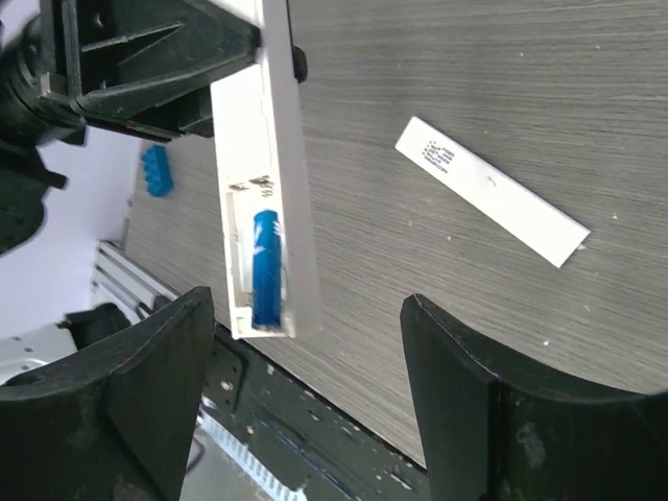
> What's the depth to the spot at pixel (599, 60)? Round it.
About 11 in
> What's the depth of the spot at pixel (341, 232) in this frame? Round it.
About 16 in
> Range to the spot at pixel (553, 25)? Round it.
About 11 in
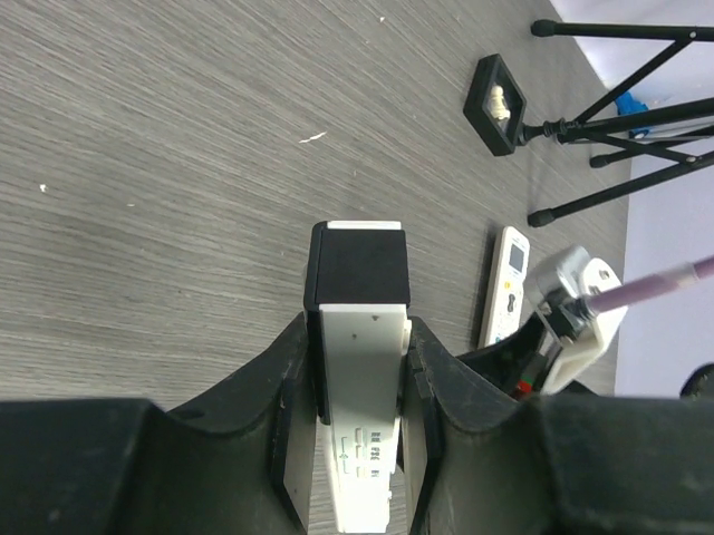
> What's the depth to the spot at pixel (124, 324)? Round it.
About 9 in
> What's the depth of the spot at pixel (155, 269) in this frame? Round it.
About 10 in
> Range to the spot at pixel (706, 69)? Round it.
About 28 in
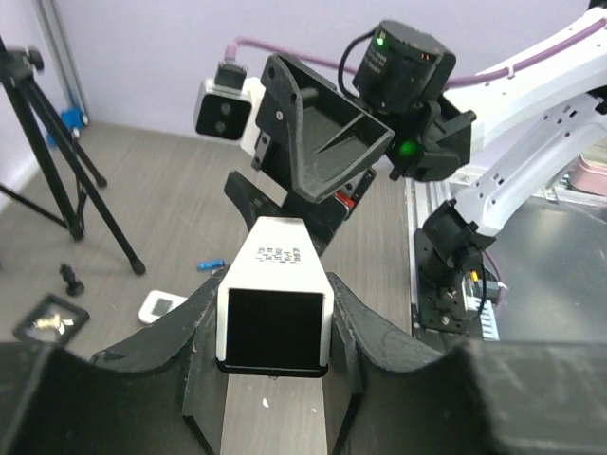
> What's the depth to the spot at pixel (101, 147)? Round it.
About 32 in
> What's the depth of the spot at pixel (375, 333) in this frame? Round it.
About 3 in
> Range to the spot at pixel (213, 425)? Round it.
About 4 in
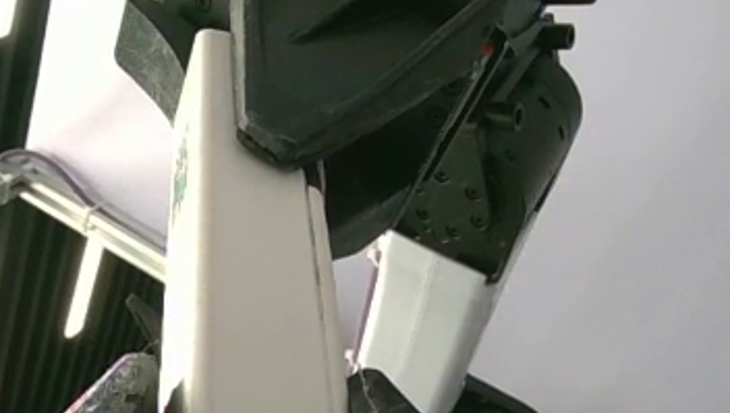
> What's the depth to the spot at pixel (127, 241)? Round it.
About 36 in
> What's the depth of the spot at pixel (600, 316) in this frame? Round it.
About 31 in
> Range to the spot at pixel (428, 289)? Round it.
About 16 in
